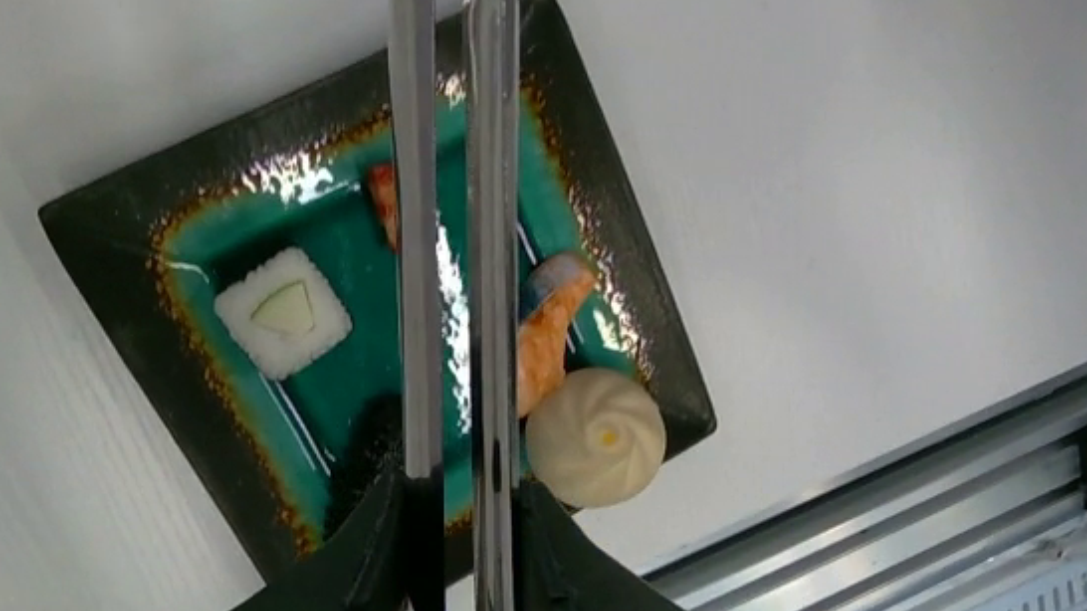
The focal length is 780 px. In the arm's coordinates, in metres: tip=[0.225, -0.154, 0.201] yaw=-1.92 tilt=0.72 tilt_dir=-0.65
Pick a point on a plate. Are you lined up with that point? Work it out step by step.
Plate: pixel (172, 227)
Spot straight below the gripper: (362, 355)
Offset right in the image ≈ -0.070 m
Offset up in the image ≈ 0.050 m
Image right, in the arm's axes = (cos(yaw), sin(yaw)) = (cos(-1.92), sin(-1.92)) = (-0.342, -0.940)
Image up, in the arm's axes = (-sin(yaw), cos(yaw)) = (0.940, -0.342)
Move = offset right × image right + offset up × image up = -0.070 × (-0.342, -0.940) + 0.050 × (0.940, -0.342) = (0.071, 0.049) m
New position = tip + move = (0.225, -0.154) + (0.071, 0.049) = (0.296, -0.105) m
Distance to move = √(0.071² + 0.049²) = 0.086 m
Lined up (within 0.02 m)? 0.086 ≥ 0.02, so no
